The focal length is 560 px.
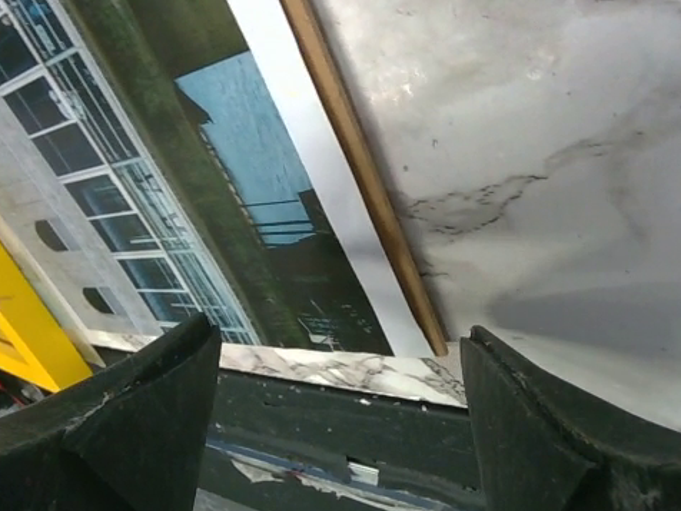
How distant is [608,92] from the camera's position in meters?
0.10

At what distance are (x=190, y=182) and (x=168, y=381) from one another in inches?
3.20

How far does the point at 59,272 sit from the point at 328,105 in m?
0.20

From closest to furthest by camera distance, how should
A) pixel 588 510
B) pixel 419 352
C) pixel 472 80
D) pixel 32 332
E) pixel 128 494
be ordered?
pixel 588 510, pixel 128 494, pixel 472 80, pixel 419 352, pixel 32 332

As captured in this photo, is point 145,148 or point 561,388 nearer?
point 561,388

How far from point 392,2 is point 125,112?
0.318 ft

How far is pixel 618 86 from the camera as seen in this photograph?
3.92 inches

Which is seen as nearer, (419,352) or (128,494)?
(128,494)

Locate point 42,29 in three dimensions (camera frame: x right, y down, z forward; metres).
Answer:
(-0.089, -0.067, 0.170)

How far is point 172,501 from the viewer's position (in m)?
0.11

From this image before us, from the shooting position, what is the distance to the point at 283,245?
6.73 inches

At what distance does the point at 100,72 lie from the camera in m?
0.17

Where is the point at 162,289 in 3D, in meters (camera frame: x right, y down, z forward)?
(-0.072, 0.014, 0.230)

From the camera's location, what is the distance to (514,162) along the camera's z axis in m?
0.12

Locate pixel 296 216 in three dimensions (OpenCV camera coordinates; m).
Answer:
(-0.012, -0.011, 0.160)

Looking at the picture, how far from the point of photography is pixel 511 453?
93 mm

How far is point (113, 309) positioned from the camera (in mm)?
269

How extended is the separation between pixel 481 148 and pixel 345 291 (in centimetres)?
6.5

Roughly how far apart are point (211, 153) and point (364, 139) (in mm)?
51

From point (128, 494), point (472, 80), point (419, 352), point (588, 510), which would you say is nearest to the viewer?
point (588, 510)

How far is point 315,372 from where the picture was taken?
8.44 inches

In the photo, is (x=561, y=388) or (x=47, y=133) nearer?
(x=561, y=388)

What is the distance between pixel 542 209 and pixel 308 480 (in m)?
0.21
